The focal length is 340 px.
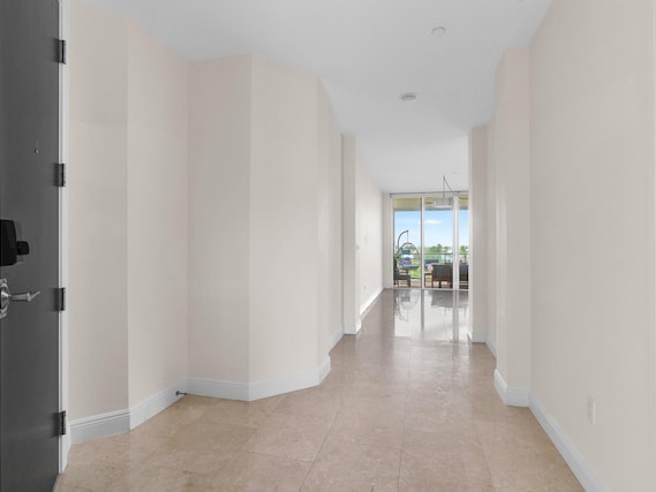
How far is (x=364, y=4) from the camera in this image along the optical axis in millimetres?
2189

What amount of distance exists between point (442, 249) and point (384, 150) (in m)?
5.23

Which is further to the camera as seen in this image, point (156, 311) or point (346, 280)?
point (346, 280)

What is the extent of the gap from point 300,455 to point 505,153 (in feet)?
8.62

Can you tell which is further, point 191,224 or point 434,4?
point 191,224

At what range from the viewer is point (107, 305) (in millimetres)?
2338

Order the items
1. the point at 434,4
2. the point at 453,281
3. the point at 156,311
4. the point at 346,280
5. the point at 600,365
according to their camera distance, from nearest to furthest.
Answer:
the point at 600,365
the point at 434,4
the point at 156,311
the point at 346,280
the point at 453,281

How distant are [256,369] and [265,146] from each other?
1831mm

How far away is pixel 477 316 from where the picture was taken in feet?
14.5

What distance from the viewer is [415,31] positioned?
8.01 feet

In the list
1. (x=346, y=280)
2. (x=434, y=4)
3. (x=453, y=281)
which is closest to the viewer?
(x=434, y=4)

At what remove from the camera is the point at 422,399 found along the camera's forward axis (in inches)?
109

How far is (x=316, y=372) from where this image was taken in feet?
10.2

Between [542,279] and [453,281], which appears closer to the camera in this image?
[542,279]

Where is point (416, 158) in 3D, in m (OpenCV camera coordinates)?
(1.57, -1.54, 6.00)

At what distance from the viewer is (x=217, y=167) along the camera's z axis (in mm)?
2898

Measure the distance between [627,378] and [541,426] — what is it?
1.20m

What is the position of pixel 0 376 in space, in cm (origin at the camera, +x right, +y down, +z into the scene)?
(-113, 45, 124)

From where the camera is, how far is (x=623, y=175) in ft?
4.56

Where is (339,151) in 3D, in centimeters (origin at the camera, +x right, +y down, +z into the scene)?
(16, -127, 463)

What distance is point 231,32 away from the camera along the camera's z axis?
2544mm

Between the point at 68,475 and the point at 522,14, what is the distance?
3.88 meters

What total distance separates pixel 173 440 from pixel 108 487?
0.44 metres
